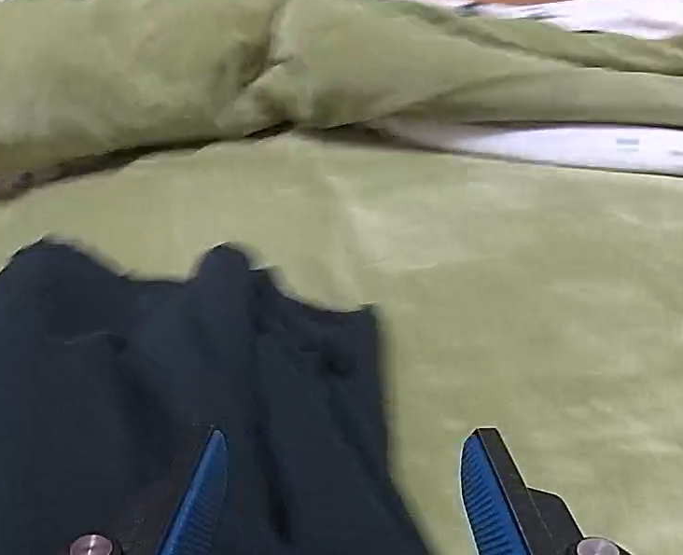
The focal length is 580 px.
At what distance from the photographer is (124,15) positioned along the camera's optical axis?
0.63m

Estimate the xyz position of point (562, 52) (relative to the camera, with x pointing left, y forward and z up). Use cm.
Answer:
(-23.7, 55.5, 24.4)

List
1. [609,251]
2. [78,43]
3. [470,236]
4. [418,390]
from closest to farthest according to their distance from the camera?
[418,390] < [609,251] < [470,236] < [78,43]

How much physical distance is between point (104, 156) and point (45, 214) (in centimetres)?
13.6

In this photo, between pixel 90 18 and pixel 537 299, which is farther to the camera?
pixel 90 18

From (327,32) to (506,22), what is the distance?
207 mm

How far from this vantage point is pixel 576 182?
19.24 inches

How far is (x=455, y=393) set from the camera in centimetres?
29.7

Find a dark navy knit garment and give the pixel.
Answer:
(53,437)

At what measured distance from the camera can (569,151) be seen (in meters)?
0.52

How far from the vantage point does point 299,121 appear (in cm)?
64.4

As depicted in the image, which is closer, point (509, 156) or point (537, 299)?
point (537, 299)

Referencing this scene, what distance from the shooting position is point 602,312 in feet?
1.10

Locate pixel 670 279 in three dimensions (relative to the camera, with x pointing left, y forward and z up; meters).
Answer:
(-0.229, 0.355, 0.000)

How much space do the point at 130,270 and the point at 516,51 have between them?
434 mm

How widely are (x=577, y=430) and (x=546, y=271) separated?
0.470 feet

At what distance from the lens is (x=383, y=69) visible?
56.2 centimetres

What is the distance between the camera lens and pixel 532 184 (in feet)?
1.62
